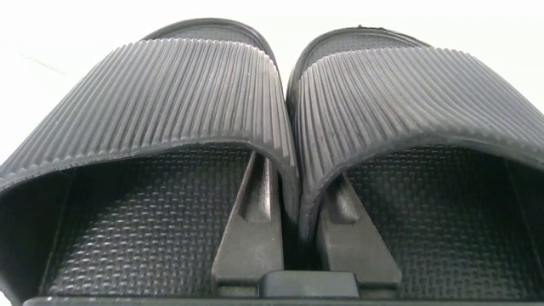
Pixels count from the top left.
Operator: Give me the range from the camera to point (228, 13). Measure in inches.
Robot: About 11.3 inches from the camera.
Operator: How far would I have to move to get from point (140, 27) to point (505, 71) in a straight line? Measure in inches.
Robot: About 13.7 inches.
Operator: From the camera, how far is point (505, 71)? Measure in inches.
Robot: Maybe 9.8 inches.
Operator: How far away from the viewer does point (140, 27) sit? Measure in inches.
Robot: 10.9 inches.
